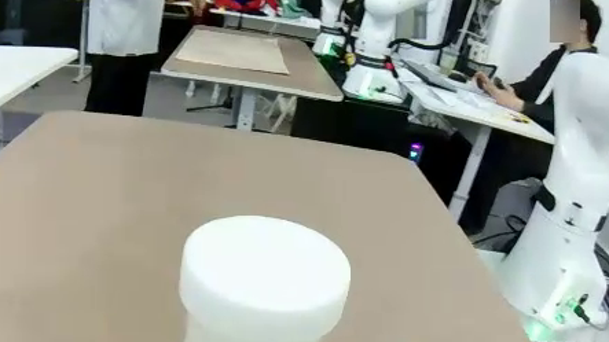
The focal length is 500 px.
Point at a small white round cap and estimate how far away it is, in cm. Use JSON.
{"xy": [264, 280], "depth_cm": 13.5}
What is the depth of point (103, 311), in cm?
36.1
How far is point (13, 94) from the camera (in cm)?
85.2
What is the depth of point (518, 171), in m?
1.932
